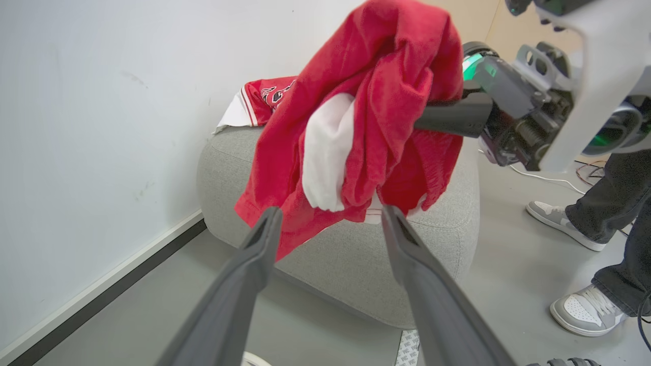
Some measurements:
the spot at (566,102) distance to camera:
13.4 cm
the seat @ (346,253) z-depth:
42.3 cm
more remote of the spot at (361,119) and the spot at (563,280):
The spot at (563,280)
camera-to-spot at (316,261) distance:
46.5 cm
